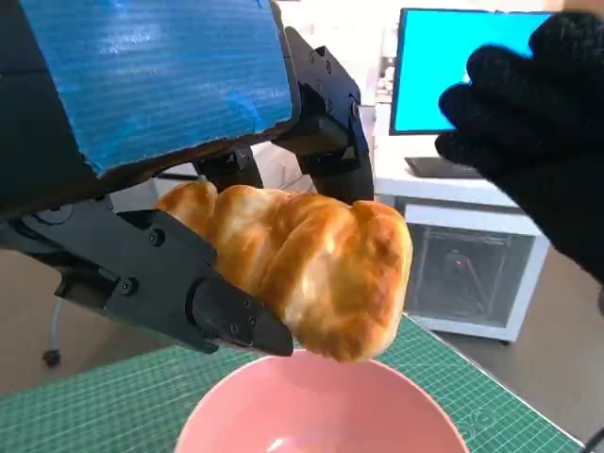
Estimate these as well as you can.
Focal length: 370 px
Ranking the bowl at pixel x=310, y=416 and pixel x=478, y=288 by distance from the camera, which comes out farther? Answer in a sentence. Depth comparison of the bowl at pixel x=310, y=416 and pixel x=478, y=288: the farther is pixel x=478, y=288.
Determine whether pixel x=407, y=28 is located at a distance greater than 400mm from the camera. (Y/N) Y.
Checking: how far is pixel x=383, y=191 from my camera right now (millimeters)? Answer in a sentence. Seen from the camera, pixel x=383, y=191 lies at a depth of 1036mm.
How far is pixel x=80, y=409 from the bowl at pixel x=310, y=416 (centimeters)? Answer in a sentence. The Euclidean distance from pixel x=80, y=409 to the bowl at pixel x=310, y=416 measures 23.9cm.
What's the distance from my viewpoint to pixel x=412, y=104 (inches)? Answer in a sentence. Pixel x=412, y=104 appears at a camera distance of 39.4in.
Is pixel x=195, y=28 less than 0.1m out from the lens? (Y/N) Y.
